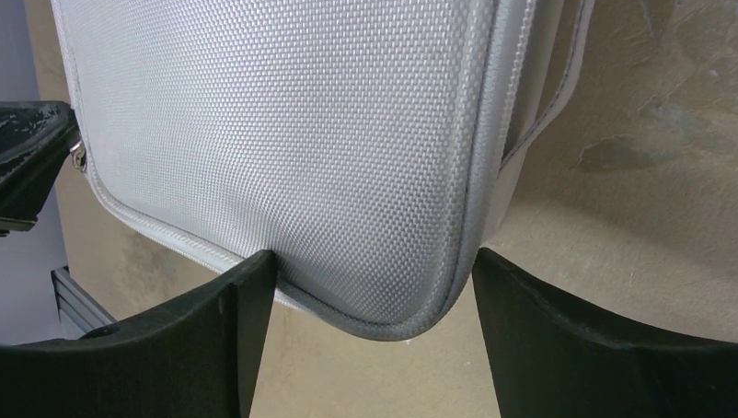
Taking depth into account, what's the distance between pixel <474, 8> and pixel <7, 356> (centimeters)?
9.1
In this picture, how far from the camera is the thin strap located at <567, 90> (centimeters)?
15.8
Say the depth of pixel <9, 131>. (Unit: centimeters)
22.3
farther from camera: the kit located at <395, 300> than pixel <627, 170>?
No
